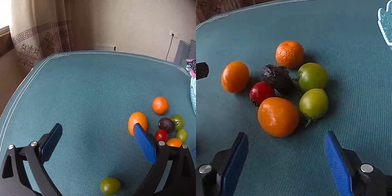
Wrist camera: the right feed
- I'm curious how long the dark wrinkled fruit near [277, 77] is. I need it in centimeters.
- That's around 4.1 centimeters.
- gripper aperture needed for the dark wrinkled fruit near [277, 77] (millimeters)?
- 27 millimeters or so.
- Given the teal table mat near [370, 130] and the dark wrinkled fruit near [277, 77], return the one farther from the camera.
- The dark wrinkled fruit is further.
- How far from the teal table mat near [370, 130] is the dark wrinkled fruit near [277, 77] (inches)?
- Around 4.3 inches.
